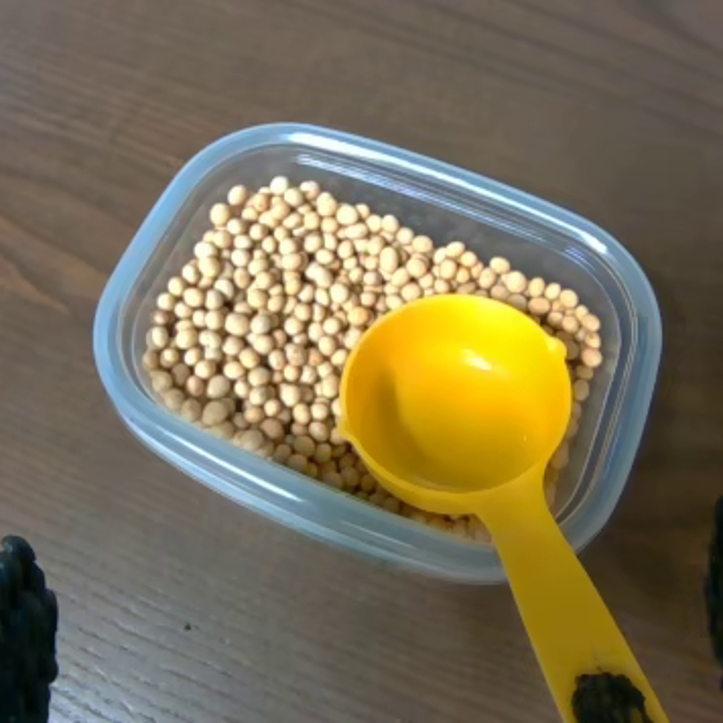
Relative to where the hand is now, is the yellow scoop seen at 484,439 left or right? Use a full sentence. To line up with the yellow scoop seen at 484,439, the gripper must shift right.
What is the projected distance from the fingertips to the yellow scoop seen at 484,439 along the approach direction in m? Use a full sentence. Along where the gripper points, the separation between its tips and the yellow scoop seen at 484,439 is 0.106 m.
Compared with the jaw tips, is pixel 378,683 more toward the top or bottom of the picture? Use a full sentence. Pixel 378,683 is nearer the bottom of the picture than the jaw tips.
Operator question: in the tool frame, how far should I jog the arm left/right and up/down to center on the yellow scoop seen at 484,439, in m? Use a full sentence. The in-plane displacement from the gripper axis to the yellow scoop seen at 484,439 amounts to 0.040 m to the right and 0.039 m down.
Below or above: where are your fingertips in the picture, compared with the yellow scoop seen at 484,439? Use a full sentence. In the picture, the fingertips are below the yellow scoop seen at 484,439.
